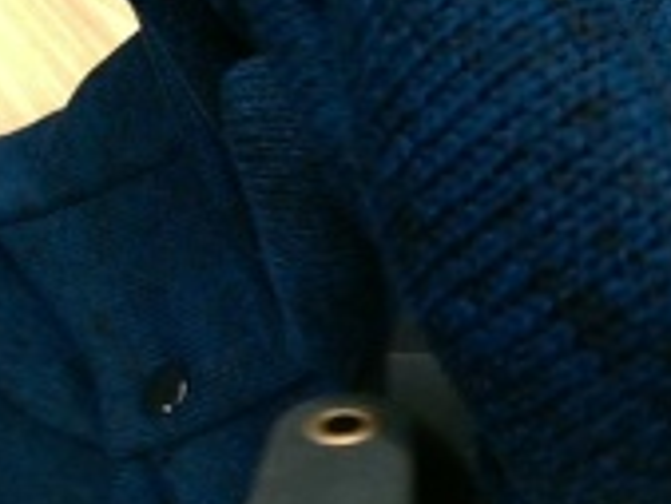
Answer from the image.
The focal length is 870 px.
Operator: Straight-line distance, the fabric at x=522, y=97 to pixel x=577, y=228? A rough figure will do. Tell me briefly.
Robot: The actual distance between the fabric at x=522, y=97 and pixel x=577, y=228 is close to 1 centimetre.
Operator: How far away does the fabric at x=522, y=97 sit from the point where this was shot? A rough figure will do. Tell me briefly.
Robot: Measured from the camera, the fabric at x=522, y=97 is 6 centimetres away.
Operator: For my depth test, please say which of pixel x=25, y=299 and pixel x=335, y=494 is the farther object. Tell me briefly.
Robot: Between pixel x=25, y=299 and pixel x=335, y=494, the one lying at greater depth is pixel x=25, y=299.
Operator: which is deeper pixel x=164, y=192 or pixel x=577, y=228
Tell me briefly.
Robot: Of pixel x=164, y=192 and pixel x=577, y=228, the one with the larger depth is pixel x=164, y=192.
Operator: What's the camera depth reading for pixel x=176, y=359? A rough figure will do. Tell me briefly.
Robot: Looking through the camera, pixel x=176, y=359 is about 22 centimetres away.
